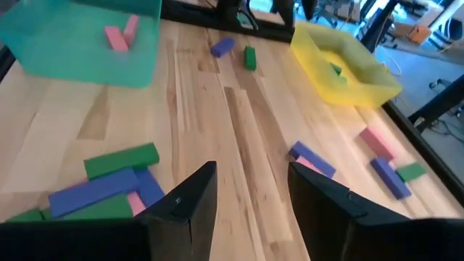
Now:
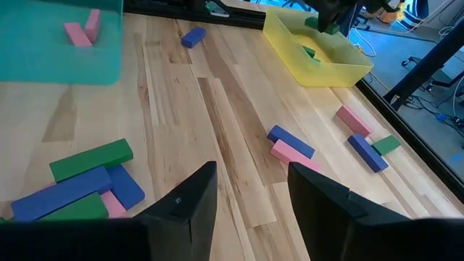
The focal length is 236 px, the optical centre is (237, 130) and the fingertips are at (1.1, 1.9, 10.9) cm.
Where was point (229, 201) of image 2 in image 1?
[247, 214]
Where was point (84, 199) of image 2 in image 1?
[112, 198]
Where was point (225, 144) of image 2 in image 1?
[247, 156]
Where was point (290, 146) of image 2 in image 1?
[311, 163]
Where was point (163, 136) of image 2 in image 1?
[187, 143]
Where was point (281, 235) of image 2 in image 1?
[297, 255]
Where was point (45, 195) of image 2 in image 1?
[78, 190]
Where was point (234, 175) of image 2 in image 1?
[254, 187]
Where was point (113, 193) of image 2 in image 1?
[138, 194]
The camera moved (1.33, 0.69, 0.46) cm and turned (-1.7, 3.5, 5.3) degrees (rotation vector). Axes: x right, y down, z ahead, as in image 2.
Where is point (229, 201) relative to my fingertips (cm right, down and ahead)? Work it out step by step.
Match in image 1: (247, 214)
Lens distortion: small
With the camera's turn undone = (247, 214) rotated by (1.7, -3.5, -5.3) degrees = (240, 205)
Parallax in x = 240 - 229 = 11 px
Pixels from centre = 240 - 237 = 3 px
Depth = (focal length * move right - pixels from centre * move ahead) / parallax = (236 * 1.33 - 3 * 0.46) / 11 = (313.88 - 1.38) / 11 = 312.5 / 11 = 28.4 cm
Right of the camera = (x - centre x) * depth / focal length = (229 - 237) * 28.4 / 236 = -1.0 cm
Down from the camera = (y - centre y) * depth / focal length = (201 - 130) * 28.4 / 236 = 8.5 cm
From the fingertips = (right, down, depth) - fingertips = (-1.0, 8.5, 28.4) - (1.1, 1.9, 10.9) = (-2.1, 6.6, 17.5) cm
Is that point where the fingertips would close? no
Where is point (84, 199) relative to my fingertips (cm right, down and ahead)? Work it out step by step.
Match in image 1: (112, 198)
Lens distortion: small
With the camera's turn undone = (112, 198) rotated by (1.7, -3.5, -5.3) degrees = (101, 205)
Parallax in x = 101 - 84 = 17 px
Pixels from centre = 101 - 237 = -136 px
Depth = (focal length * move right - pixels from centre * move ahead) / parallax = (236 * 1.33 - (-136) * 0.46) / 17 = (313.88 - (-62.56)) / 17 = 376.44 / 17 = 22.1 cm
Right of the camera: about -14.5 cm
Down from the camera: about 6.5 cm
From the fingertips = (right, down, depth) - fingertips = (-14.5, 6.5, 22.1) - (1.1, 1.9, 10.9) = (-15.6, 4.6, 11.2) cm
Is that point where the fingertips would close? no
